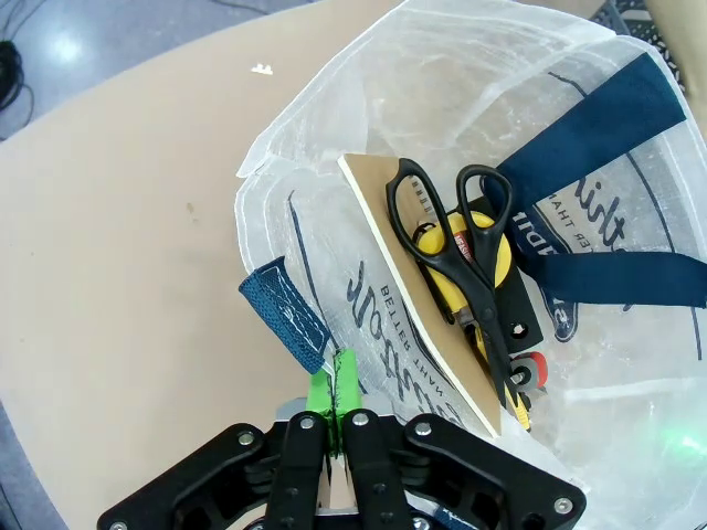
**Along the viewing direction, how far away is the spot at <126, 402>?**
around 34 centimeters

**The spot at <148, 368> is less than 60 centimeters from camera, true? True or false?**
true

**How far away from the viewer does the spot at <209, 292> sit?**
around 34 centimeters

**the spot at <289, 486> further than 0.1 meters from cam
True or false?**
false

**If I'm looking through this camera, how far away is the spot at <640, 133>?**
around 14 centimeters

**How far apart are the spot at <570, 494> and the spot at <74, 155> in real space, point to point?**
around 45 centimeters

